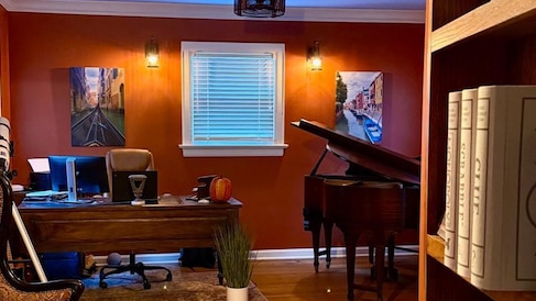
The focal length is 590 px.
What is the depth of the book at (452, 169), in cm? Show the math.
Edges: (454, 92), (448, 265)
Physical size ≈ 30.1 cm
Apparent size = √((454 - 448)² + (265 - 92)²) = 173 px
Distance from the camera = focal length · physical size / apparent size = 590 · 30.1 / 173 = 102.7 cm
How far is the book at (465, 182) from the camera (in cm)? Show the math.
Edges: (469, 90), (463, 276)
Physical size ≈ 30.2 cm
Apparent size = √((469 - 463)² + (276 - 90)²) = 186 px
Distance from the camera = focal length · physical size / apparent size = 590 · 30.2 / 186 = 95.8 cm
